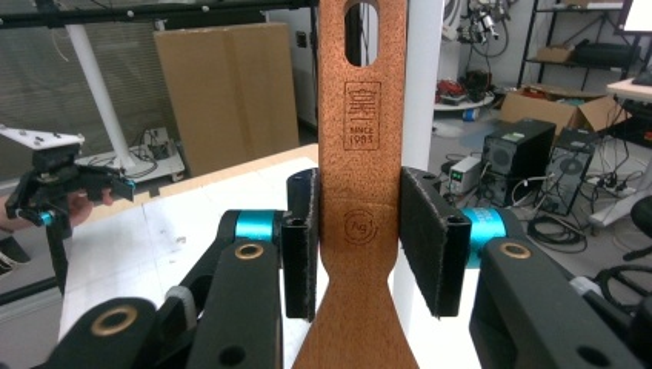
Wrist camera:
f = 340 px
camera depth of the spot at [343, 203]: 9.7 cm
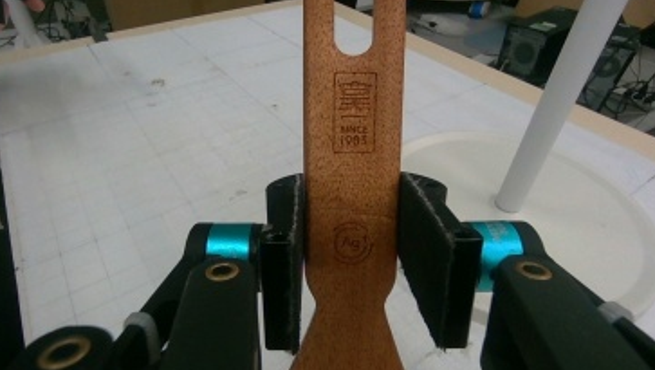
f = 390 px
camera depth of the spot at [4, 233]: 37.7 cm
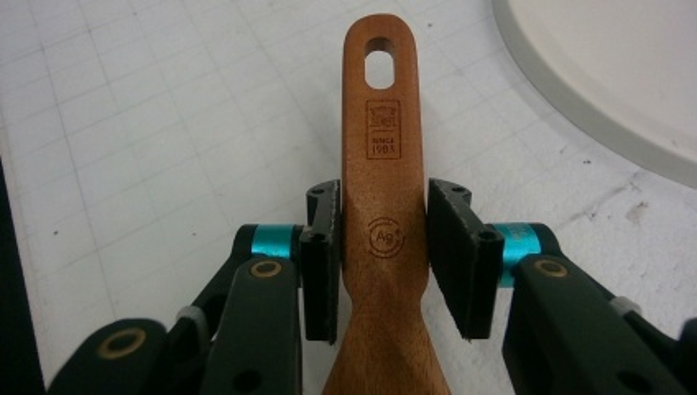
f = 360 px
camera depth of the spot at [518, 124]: 14.8 cm
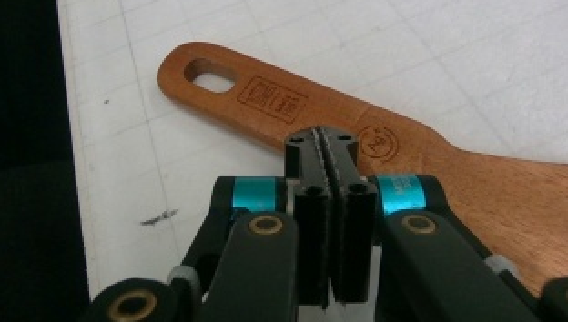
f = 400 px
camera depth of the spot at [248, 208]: 7.8 cm
